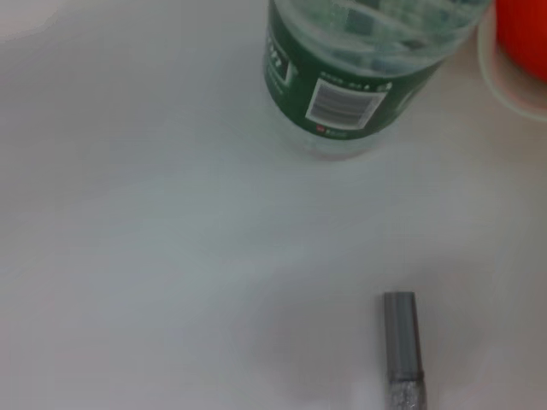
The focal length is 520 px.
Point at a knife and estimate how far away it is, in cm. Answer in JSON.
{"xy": [402, 342], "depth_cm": 19.4}
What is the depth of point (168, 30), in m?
0.230
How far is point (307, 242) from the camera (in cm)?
21.3
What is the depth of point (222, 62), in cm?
22.8
